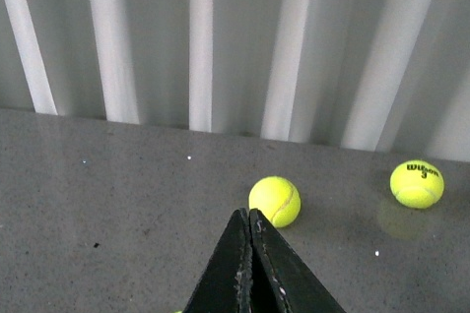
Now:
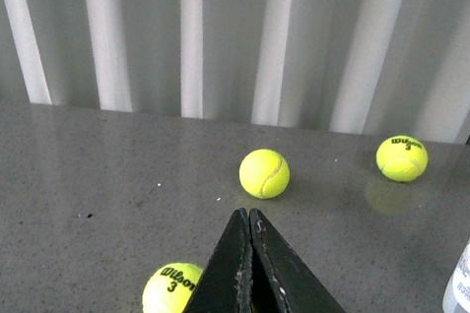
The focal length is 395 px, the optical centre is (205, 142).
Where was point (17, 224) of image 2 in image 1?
[23, 255]
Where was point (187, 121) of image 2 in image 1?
[196, 135]
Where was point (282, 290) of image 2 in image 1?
on the gripper
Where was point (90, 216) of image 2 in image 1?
[96, 245]
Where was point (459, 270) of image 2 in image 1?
out of view
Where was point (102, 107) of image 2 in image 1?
[109, 119]
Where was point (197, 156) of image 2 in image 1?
[205, 177]
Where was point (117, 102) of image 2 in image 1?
[124, 113]
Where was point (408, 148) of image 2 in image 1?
[424, 175]
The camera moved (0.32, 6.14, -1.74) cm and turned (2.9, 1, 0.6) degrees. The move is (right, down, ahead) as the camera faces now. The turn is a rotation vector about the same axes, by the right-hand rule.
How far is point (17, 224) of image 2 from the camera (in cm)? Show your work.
In image 1: (23, 255)
Lens distortion: small
Corrected for the turn = (23, 255) rotated by (-2.9, -1, -0.6) degrees = (13, 280)
Parallax in y = 280 - 224 = 56 px
Pixels from centre = 280 - 142 = 138 px
Depth = (focal length * move down - pixels from centre * move ahead) / parallax = (395 * 6.14 - 138 * (-1.74)) / 56 = (2425.3 - (-240.12)) / 56 = 2665.42 / 56 = 47.6 cm
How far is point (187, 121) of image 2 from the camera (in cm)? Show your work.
In image 1: (196, 135)
Lens distortion: small
Corrected for the turn = (196, 135) rotated by (-2.9, -1, -0.6) degrees = (189, 155)
Parallax in y = 155 - 121 = 34 px
Pixels from centre = 155 - 142 = 13 px
Depth = (focal length * move down - pixels from centre * move ahead) / parallax = (395 * 6.14 - 13 * (-1.74)) / 34 = (2425.3 - (-22.62)) / 34 = 2447.92 / 34 = 72.0 cm
